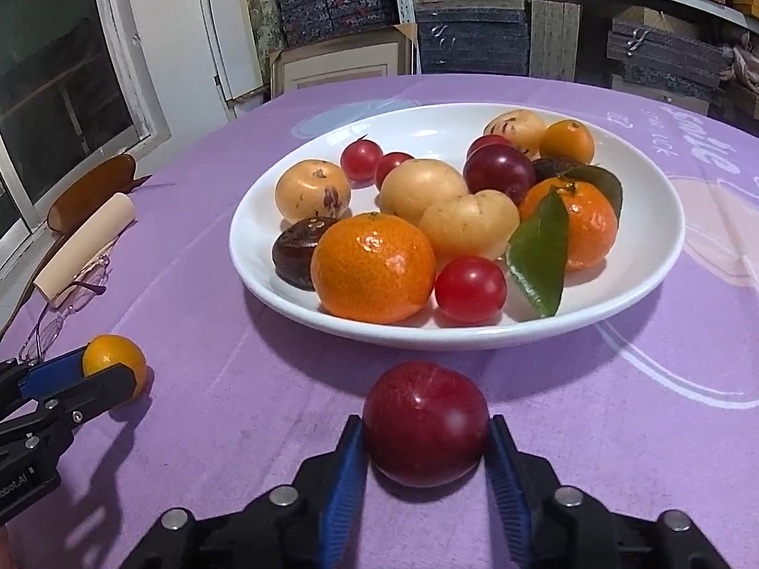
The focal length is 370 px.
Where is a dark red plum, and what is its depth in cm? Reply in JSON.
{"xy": [423, 441], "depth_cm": 10.0}
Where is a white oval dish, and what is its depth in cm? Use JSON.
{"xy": [641, 252], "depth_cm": 15.5}
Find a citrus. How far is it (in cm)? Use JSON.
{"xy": [123, 356], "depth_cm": 13.6}
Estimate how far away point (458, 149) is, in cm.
26.3
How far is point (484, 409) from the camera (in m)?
0.11
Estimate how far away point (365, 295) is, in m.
0.13
